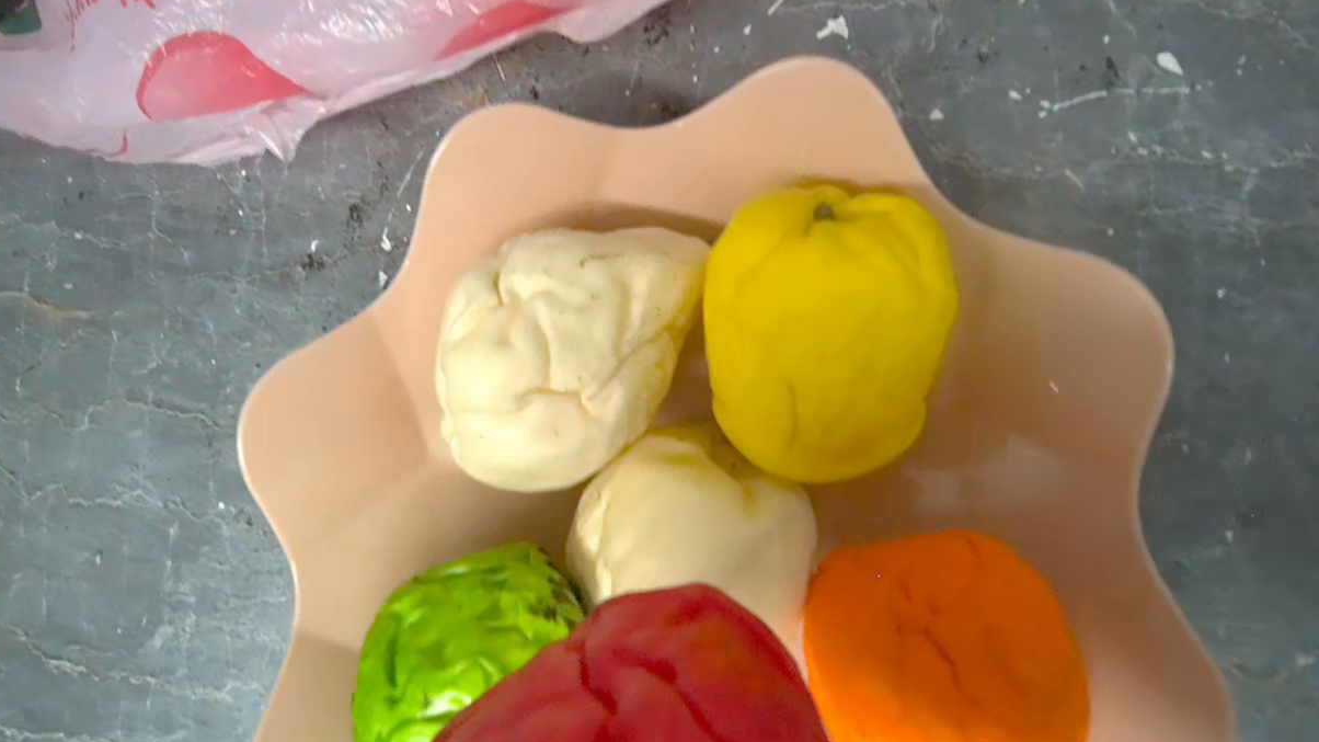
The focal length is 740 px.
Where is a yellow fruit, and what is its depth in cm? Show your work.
Pixel: (829, 283)
Opposite edges: (706, 334), (949, 334)
Apparent size = 949 - 706 = 243 px
Physical size ~ 5.7 cm
Distance from the camera = focal length * physical size / apparent size = 740 * 5.7 / 243 = 17.4 cm
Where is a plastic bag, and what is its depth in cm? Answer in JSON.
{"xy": [230, 9], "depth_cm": 21.5}
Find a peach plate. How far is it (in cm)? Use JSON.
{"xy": [1027, 461], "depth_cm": 20.6}
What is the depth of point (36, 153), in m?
0.298
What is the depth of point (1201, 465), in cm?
23.8
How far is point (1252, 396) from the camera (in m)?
0.238
